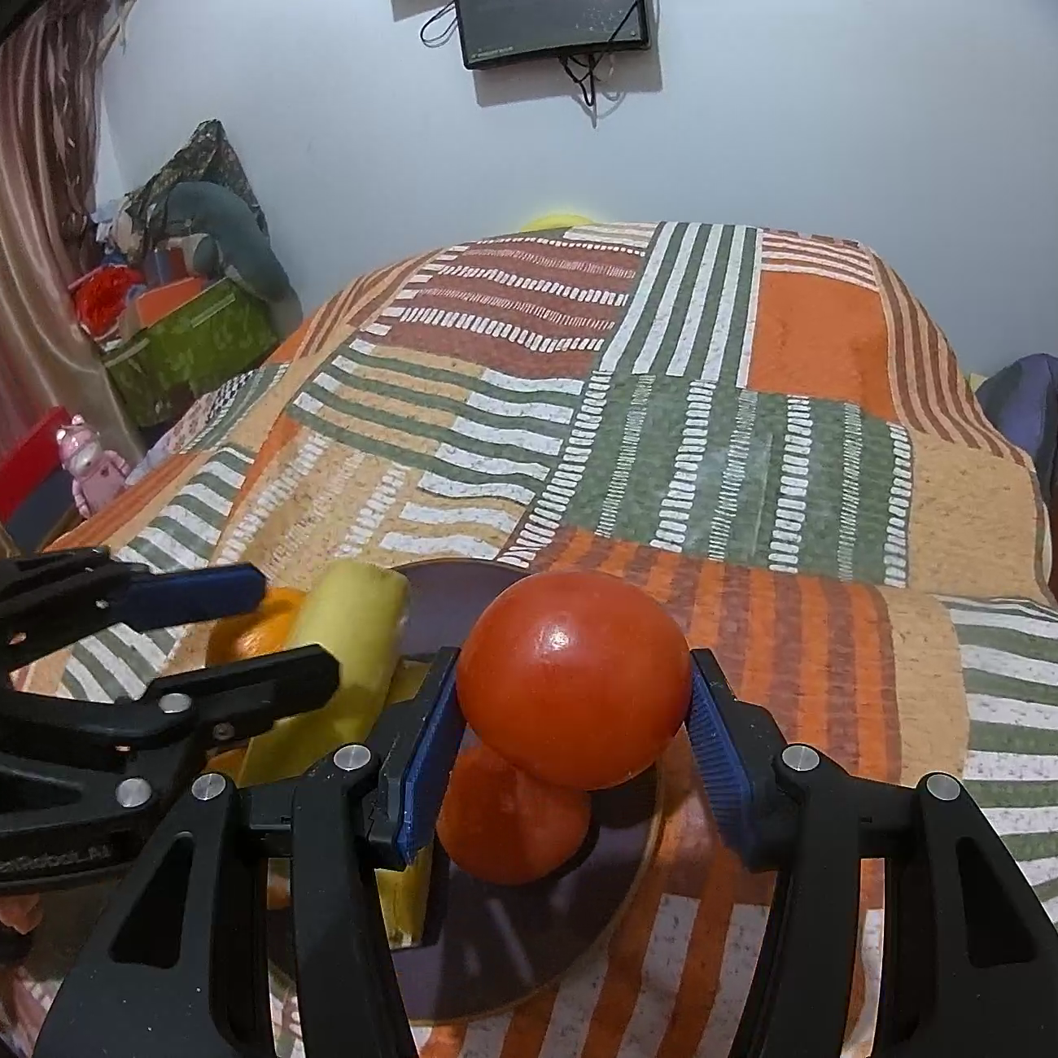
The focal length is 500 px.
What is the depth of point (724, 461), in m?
0.284
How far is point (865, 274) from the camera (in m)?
0.375
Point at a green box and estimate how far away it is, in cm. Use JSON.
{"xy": [217, 336], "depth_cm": 110.8}
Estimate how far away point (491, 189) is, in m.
0.980
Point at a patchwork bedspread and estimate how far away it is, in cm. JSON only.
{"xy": [741, 424], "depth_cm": 29.0}
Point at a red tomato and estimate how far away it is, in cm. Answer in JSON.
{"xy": [574, 670], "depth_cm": 9.0}
